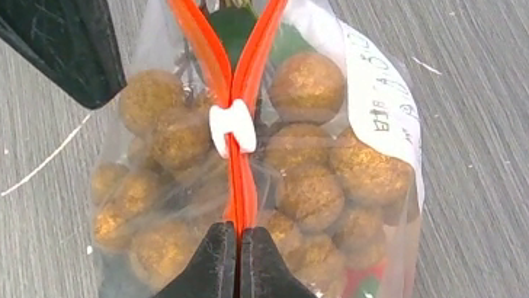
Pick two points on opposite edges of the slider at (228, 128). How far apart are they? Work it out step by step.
Actual size ≈ 1.2 cm
Edge pixels: (211, 132), (253, 124)
Size in the image = √((253 − 211)² + (132 − 124)²) = 43 px
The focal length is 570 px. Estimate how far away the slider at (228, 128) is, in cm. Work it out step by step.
Depth = focal length × actual size ÷ size in the image = 570 × 1.2 ÷ 43 = 15.9 cm
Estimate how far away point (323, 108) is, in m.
0.190
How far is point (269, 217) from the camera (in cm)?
17.4
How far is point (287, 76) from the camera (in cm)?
19.4
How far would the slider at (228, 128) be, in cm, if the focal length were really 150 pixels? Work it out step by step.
Depth = focal length × actual size ÷ size in the image = 150 × 1.2 ÷ 43 = 4.2 cm
